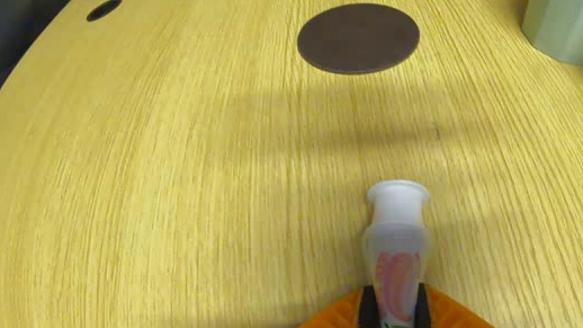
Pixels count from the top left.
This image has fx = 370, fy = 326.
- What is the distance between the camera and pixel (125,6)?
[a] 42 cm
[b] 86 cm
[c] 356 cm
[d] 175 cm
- a
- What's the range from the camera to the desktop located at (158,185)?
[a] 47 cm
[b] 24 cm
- b
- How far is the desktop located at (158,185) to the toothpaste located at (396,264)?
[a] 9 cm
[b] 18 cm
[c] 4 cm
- b
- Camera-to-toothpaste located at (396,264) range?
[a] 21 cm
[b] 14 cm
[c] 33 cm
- b
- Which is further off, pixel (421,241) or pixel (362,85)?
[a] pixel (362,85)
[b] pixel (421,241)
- a
